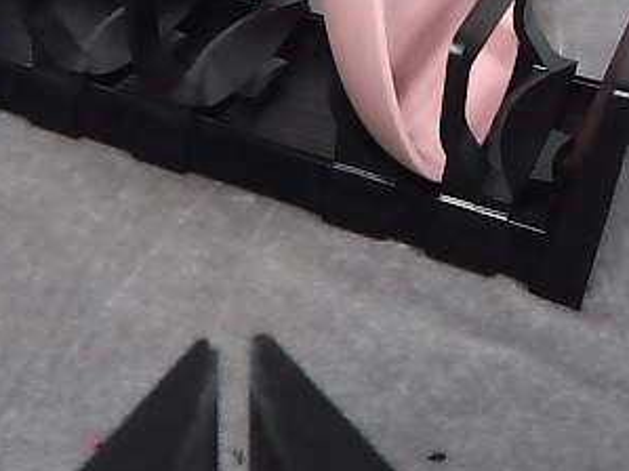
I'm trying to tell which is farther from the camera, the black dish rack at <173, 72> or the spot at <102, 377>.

the black dish rack at <173, 72>

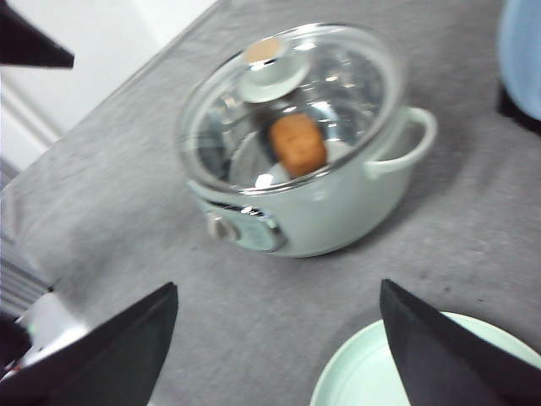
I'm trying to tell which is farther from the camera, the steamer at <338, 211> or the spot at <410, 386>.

the steamer at <338, 211>

